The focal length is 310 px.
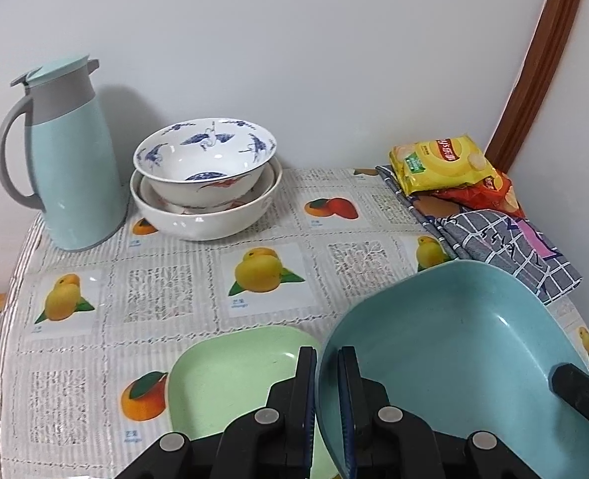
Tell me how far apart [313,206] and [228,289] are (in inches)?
7.76

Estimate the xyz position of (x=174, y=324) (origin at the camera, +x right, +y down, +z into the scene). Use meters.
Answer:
(-0.123, 0.082, 0.284)

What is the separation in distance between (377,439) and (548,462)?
12.6cm

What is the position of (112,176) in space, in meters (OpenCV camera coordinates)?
(-0.238, -0.088, 0.344)

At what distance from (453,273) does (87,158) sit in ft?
1.232

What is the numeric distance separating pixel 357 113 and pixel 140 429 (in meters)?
0.549

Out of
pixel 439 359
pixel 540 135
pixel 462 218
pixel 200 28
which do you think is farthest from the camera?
pixel 540 135

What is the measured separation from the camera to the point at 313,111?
0.483m

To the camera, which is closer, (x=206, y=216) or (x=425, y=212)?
(x=206, y=216)

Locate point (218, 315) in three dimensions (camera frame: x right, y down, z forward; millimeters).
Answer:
(-78, 75, 298)

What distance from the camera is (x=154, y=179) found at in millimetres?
297

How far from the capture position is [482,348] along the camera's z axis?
0.135m

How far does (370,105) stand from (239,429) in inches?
21.42

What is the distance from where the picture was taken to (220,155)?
436mm

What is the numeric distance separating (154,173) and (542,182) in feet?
2.563

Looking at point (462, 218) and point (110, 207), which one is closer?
point (110, 207)

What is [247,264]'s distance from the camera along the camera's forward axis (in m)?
0.347

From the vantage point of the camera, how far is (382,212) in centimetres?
47.6

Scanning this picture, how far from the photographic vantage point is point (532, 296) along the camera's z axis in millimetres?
128

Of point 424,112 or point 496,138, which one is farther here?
point 496,138

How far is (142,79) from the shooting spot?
357 mm

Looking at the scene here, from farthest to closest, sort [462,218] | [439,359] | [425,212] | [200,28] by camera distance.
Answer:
[425,212] → [462,218] → [200,28] → [439,359]

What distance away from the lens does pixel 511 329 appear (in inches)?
5.37
